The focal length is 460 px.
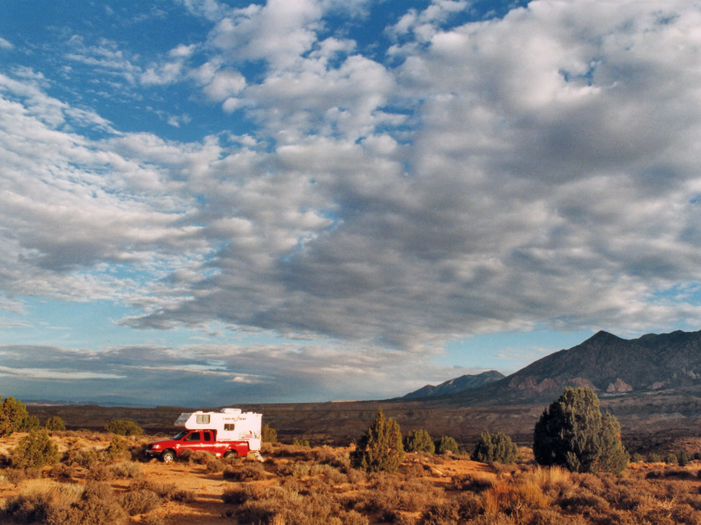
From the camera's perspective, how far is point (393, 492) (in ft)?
44.0

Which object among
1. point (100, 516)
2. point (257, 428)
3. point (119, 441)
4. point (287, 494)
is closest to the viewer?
point (100, 516)

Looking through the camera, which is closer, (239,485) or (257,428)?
(239,485)

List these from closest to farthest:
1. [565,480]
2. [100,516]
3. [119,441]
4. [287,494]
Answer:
[100,516] < [287,494] < [565,480] < [119,441]

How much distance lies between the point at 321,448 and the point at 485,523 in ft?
67.5

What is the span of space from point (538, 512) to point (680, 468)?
21.7m

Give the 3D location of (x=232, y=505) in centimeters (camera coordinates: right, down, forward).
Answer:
(-333, 689, 1289)

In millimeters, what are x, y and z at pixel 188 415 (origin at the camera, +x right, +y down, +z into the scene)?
(-8746, 8255, 24625)

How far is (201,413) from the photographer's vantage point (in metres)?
24.3

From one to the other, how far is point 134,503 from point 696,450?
52.6m

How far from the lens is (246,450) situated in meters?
24.2

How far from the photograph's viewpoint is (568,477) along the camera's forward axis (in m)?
16.5

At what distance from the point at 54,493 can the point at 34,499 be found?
41 cm

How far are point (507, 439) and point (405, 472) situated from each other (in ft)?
55.8

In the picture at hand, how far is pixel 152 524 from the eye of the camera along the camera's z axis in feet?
34.4

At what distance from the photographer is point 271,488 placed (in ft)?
45.0

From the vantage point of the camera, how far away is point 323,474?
701 inches

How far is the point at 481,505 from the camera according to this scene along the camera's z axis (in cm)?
1120

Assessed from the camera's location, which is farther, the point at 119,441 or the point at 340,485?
the point at 119,441

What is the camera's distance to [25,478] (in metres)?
15.0

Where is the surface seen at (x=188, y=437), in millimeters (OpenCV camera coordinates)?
(-8158, 8812, 22969)

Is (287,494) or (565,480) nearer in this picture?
(287,494)

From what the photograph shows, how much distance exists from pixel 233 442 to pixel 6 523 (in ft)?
47.0
